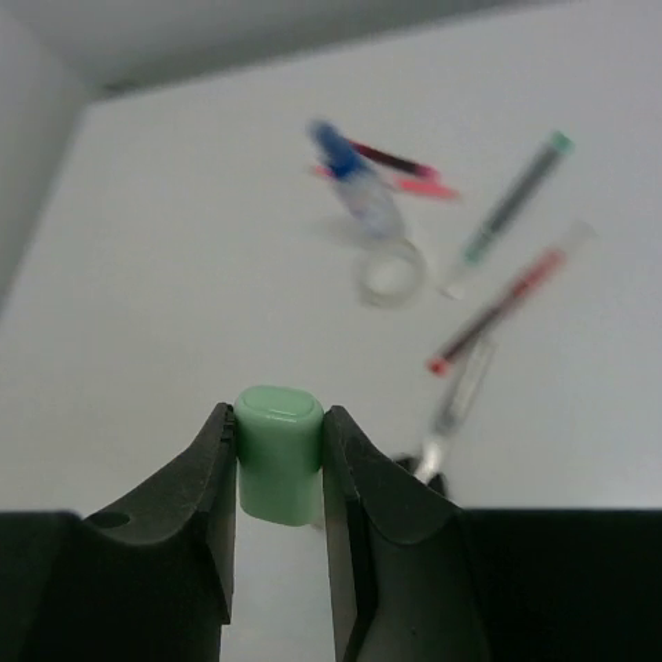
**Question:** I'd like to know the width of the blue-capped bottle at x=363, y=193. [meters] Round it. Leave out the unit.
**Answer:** 0.03

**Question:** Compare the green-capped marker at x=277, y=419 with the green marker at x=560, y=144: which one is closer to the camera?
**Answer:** green-capped marker

